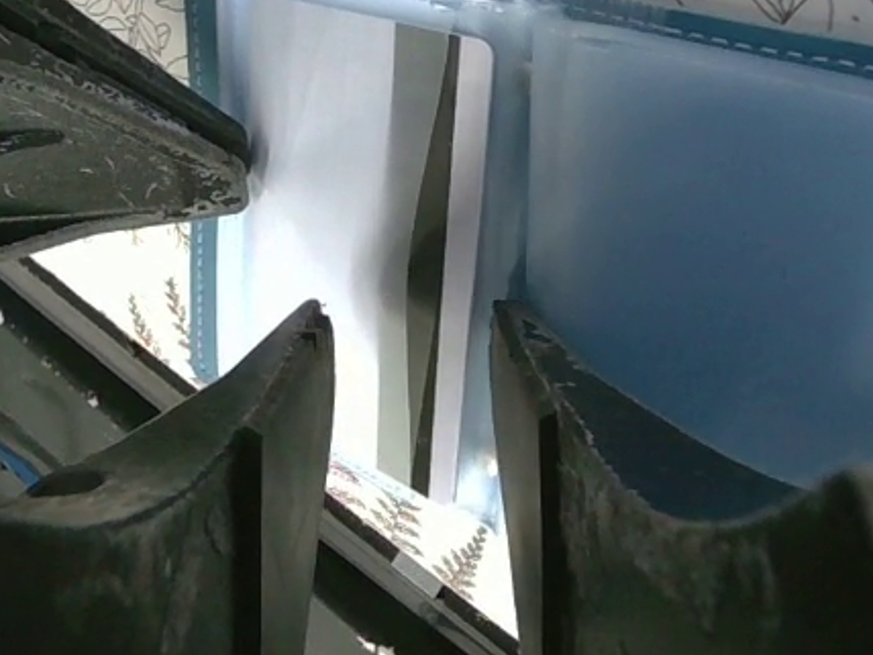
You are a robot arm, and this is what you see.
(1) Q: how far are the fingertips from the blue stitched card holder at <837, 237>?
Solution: Roughly 2.7 in
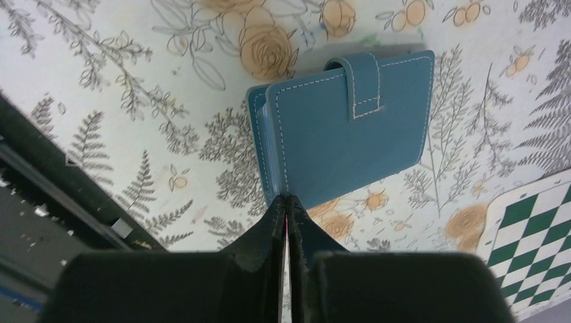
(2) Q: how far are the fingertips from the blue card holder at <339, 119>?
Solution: Roughly 1.9 in
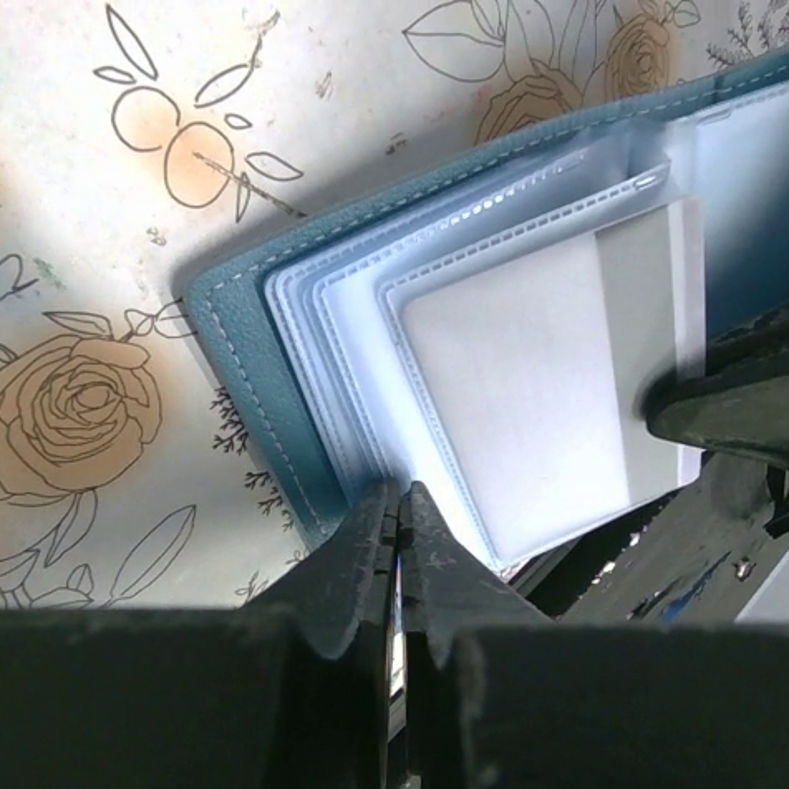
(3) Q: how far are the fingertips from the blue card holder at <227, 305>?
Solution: Roughly 2.2 in
